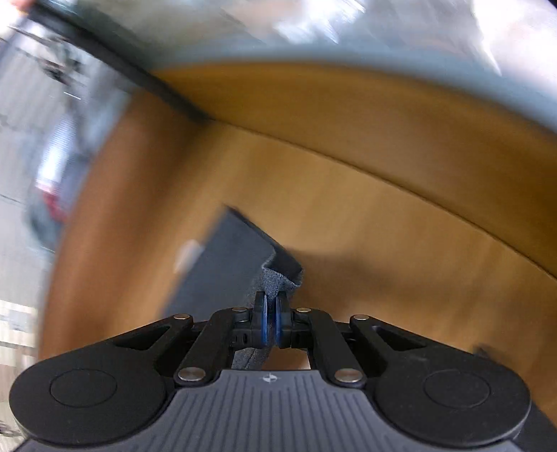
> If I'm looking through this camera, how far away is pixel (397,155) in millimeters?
Roughly 163 mm.
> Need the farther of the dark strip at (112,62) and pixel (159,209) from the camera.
Pixel (159,209) is the farther one.
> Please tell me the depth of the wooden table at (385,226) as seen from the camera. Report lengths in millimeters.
Depth: 208 mm.
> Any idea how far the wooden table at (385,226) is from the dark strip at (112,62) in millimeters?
Roughly 353 mm in a straight line.
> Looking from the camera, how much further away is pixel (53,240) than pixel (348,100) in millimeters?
That's about 162 mm.
